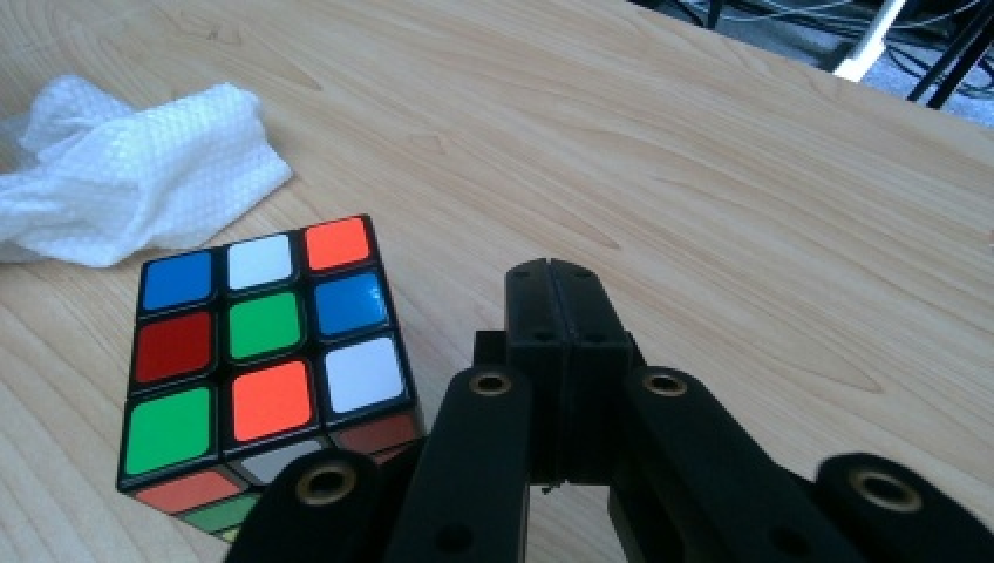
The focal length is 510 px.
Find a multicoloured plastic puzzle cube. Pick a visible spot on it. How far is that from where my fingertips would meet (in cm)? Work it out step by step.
Where the fingertips would meet: at (536, 311), depth ≈ 11.2 cm
Multicoloured plastic puzzle cube: at (270, 371), depth ≈ 10.3 cm
Forward = object depth − fingertip depth = 10.3 − 11.2 = -0.9 cm
Right of the fingertips ≈ -5.4 cm
Down from the fingertips ≈ 1.2 cm
Straight-line distance = √(forward² + right² + down²) = √((-0.9)² + (-5.4)² + 1.2²) = 5.6 cm
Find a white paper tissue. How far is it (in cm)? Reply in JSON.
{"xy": [132, 181], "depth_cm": 17.9}
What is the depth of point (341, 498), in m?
0.055
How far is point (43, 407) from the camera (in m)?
0.158
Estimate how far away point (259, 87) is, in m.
0.265
